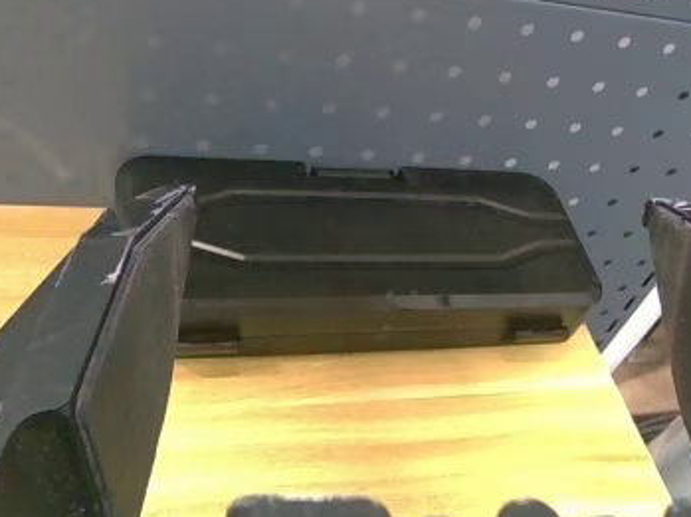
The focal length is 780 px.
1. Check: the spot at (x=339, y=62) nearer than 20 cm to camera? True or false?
false
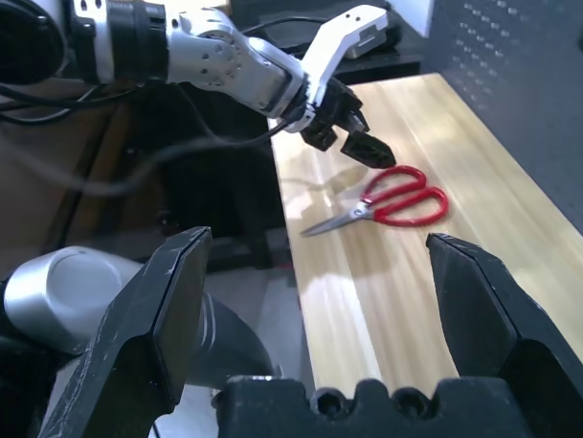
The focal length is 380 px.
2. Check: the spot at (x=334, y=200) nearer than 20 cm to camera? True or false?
false
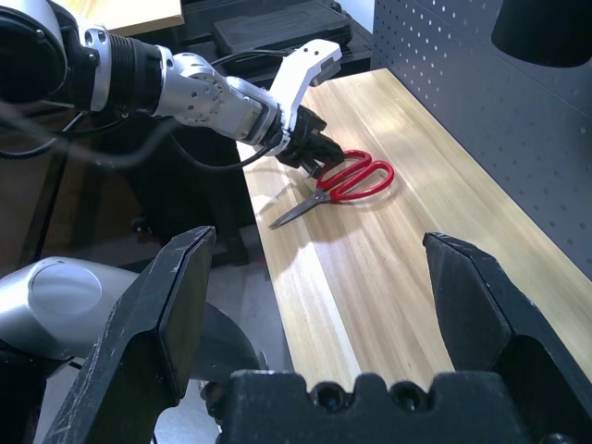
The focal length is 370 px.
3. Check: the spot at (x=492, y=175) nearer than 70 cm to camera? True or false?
true
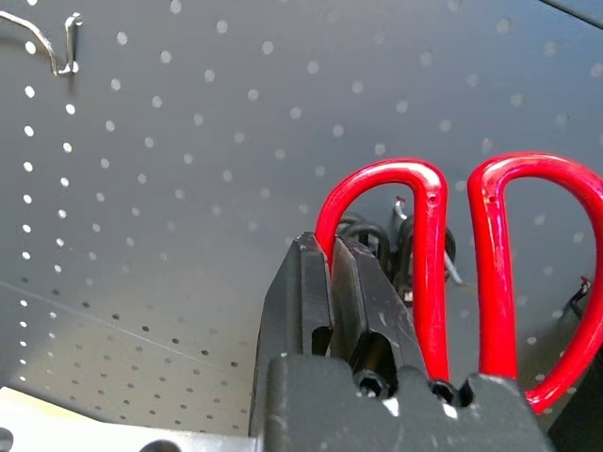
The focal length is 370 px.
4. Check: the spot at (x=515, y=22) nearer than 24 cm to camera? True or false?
true
